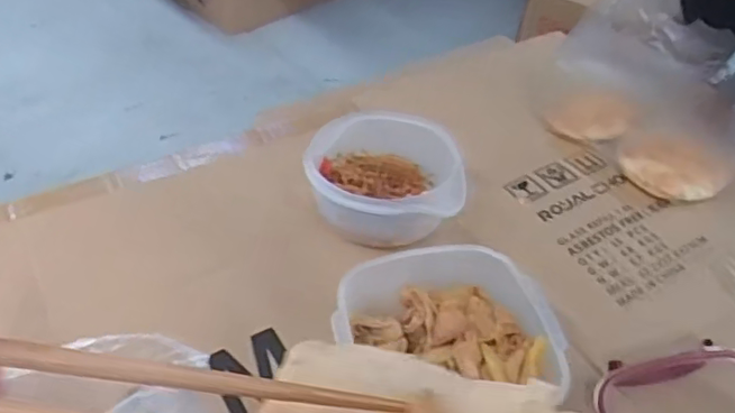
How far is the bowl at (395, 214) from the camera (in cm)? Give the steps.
Edge pixels: (305, 174), (466, 174)
Actual span ~ 15.6 cm
Span in pixels = 466 - 305 = 161 px
Focal length ~ 660 px
Distance = focal length * actual span / span in pixels = 660 * 15.6 / 161 = 64.0 cm
